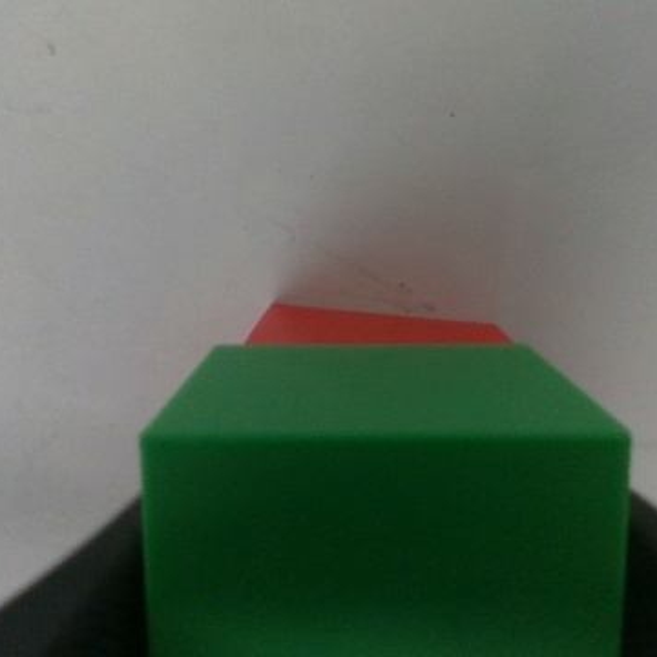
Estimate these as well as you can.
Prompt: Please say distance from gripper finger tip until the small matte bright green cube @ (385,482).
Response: ~3.6 centimeters

